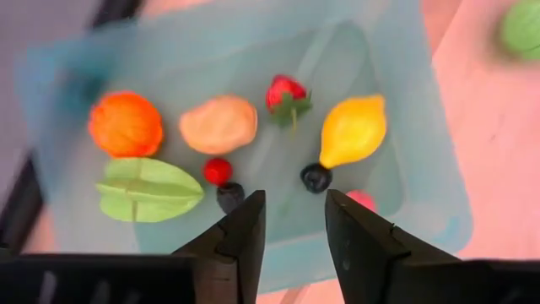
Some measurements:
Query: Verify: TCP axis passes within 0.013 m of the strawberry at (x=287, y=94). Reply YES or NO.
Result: NO
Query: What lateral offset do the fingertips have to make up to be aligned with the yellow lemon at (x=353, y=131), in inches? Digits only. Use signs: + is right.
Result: 1.7
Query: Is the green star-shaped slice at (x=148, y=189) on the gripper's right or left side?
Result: left
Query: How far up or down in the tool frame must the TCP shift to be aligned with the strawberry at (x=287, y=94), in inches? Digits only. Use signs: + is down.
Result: -1.2
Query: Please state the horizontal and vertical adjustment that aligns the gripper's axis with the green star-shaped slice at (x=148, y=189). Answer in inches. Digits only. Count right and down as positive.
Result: [-3.9, 1.4]
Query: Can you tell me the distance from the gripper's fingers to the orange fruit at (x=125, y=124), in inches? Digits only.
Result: 6.0
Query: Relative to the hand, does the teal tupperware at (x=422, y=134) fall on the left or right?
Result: right
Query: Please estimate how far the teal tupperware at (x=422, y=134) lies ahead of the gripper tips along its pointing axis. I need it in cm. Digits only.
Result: 11.8
